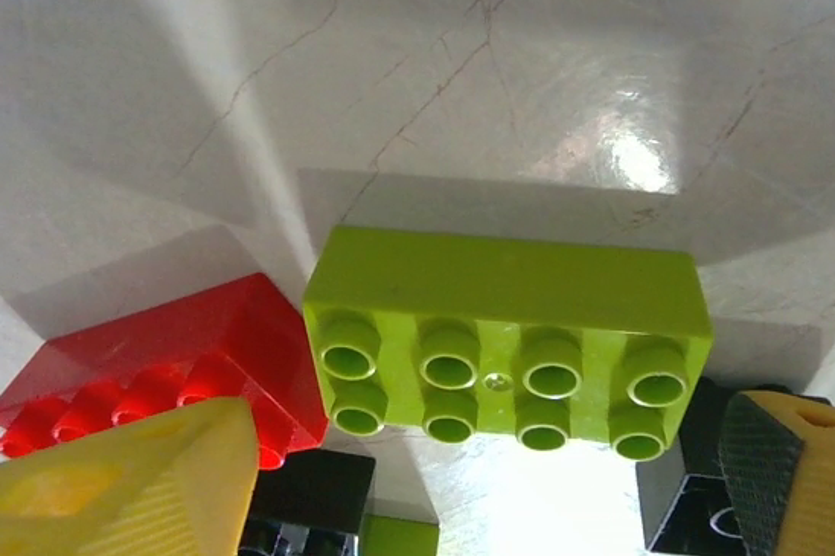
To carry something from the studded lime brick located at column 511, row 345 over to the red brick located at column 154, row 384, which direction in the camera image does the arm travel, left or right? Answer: left
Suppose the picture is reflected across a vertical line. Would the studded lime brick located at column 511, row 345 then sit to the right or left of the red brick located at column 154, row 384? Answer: left
